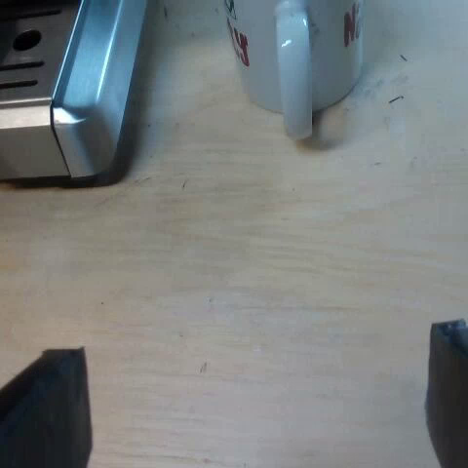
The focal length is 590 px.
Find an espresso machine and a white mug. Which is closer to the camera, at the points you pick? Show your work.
Espresso machine: pixel (78, 97), depth ~ 33.6 cm
White mug: pixel (297, 54), depth ~ 29.9 cm
Compare the depths: 29.9 < 33.6
Answer: white mug
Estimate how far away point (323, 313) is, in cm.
30.2
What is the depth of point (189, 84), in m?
0.406
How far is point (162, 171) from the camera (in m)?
0.370
